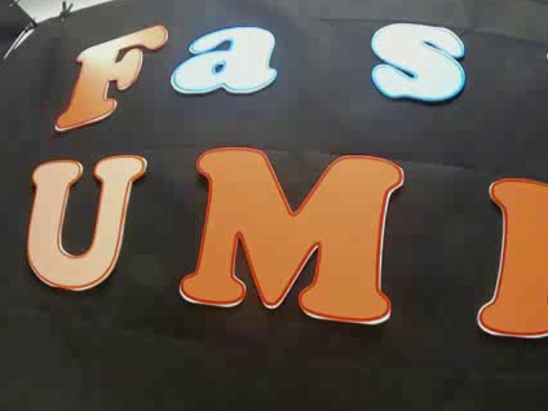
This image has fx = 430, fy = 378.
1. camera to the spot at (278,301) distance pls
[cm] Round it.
That's 65 centimetres.
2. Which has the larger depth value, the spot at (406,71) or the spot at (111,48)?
Probably the spot at (111,48).
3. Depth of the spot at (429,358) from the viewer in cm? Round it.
Estimated at 58 centimetres.
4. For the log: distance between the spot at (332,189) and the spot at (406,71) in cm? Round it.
It comes to 35 centimetres.
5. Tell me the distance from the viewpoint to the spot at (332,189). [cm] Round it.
The spot at (332,189) sits about 70 centimetres away.
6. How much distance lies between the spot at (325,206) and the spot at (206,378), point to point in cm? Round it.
Estimated: 39 centimetres.
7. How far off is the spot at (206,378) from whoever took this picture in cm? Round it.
Looks like 63 centimetres.
